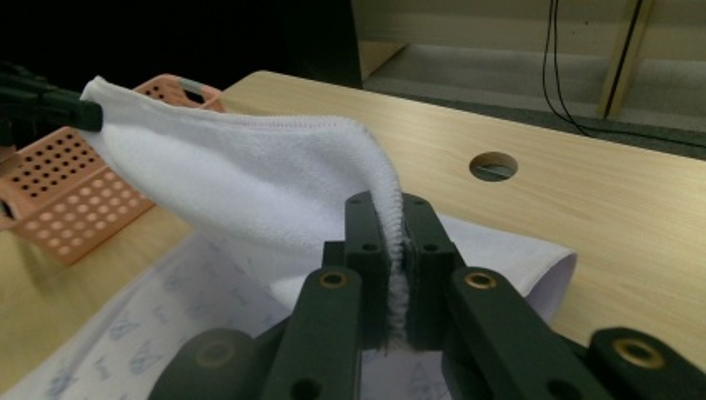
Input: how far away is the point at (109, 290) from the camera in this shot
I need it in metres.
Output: About 0.393 metres
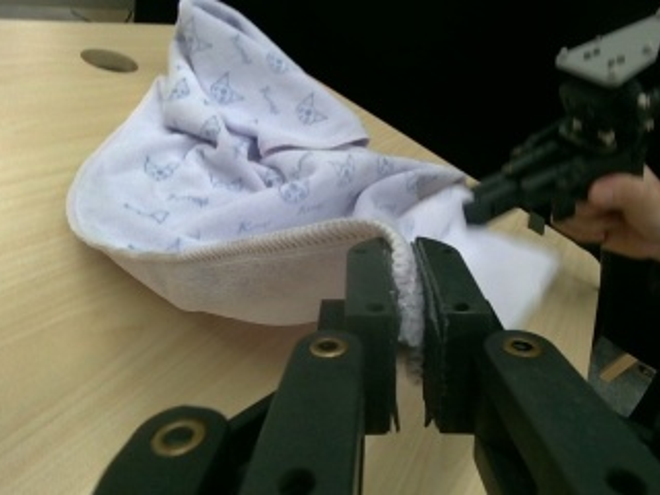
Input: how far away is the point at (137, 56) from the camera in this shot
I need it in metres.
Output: About 0.479 metres
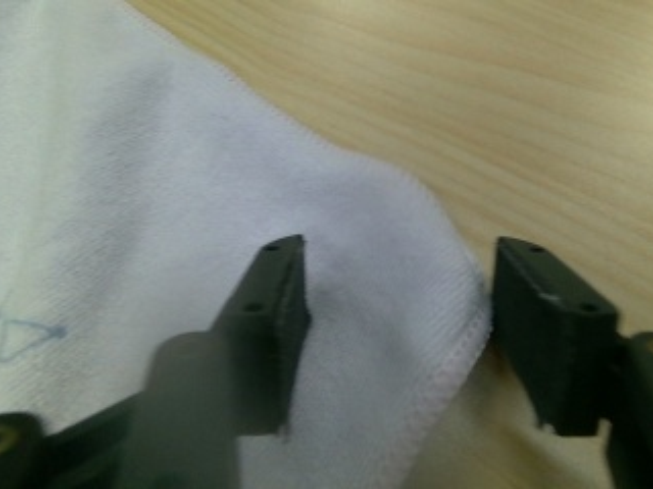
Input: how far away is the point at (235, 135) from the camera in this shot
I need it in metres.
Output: About 0.138 metres
